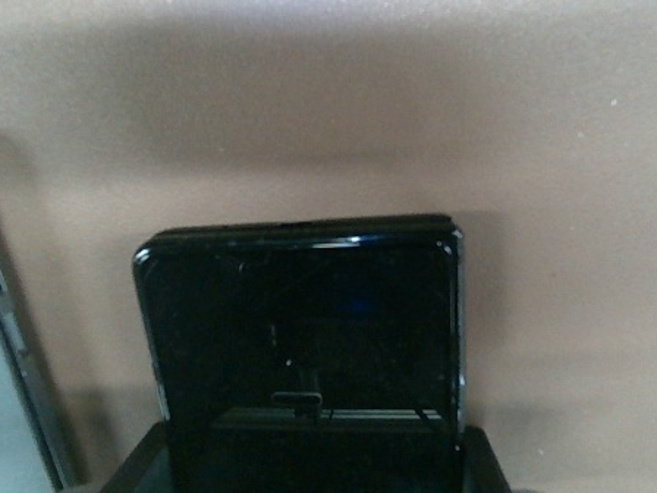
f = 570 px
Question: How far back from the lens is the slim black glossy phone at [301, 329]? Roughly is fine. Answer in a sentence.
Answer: The estimated depth of the slim black glossy phone at [301, 329] from the camera is 13 centimeters.

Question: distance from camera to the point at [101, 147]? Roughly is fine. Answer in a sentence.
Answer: By my estimate, the point at [101, 147] is 12 centimeters from the camera.

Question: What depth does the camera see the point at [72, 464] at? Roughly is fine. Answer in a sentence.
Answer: In this image, the depth of the point at [72, 464] is roughly 15 centimeters.

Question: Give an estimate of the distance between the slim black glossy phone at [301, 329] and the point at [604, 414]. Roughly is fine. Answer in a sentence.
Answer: The direct distance between the slim black glossy phone at [301, 329] and the point at [604, 414] works out to 8 centimeters.

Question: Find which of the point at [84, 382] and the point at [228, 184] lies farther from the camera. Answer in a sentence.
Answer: Checking the point at [84, 382] against the point at [228, 184], the farther from the camera turns out to be the point at [84, 382].

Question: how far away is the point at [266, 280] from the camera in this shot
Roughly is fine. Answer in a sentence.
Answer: The camera sees the point at [266, 280] at a depth of 13 centimeters.

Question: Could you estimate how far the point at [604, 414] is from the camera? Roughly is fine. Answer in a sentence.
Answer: The estimated depth of the point at [604, 414] from the camera is 14 centimeters.

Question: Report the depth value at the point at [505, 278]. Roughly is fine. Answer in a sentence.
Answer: The point at [505, 278] is at a depth of 13 centimeters.

